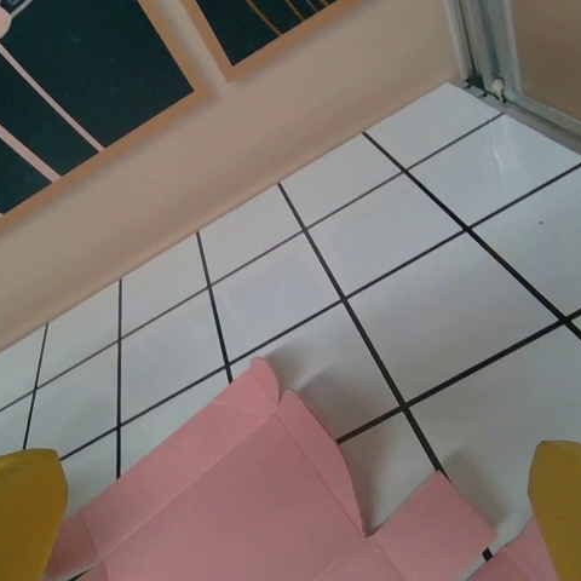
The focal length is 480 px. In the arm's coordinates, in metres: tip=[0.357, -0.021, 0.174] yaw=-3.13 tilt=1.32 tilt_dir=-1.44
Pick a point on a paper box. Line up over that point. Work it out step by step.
Paper box: at (248, 484)
Going straight down, the gripper lands: below the image
Error right in the image ~ -0.106 m
Error up in the image ~ 0.090 m
Image right, in the arm's axes = (cos(yaw), sin(yaw)) = (cos(-3.13), sin(-3.13)) = (-1.000, -0.012)
Image up, in the arm's axes = (-sin(yaw), cos(yaw)) = (0.012, -1.000)
Move = error right * image right + error up * image up = -0.106 * (-1.000, -0.012) + 0.090 * (0.012, -1.000) = (0.107, -0.089) m
New position = tip + move = (0.357, -0.021) + (0.107, -0.089) = (0.464, -0.110) m
Distance to move = sqrt(0.107**2 + (-0.089)**2) = 0.139 m
Lined up before the move (within 0.02 m)? 0.139 >= 0.02, so no
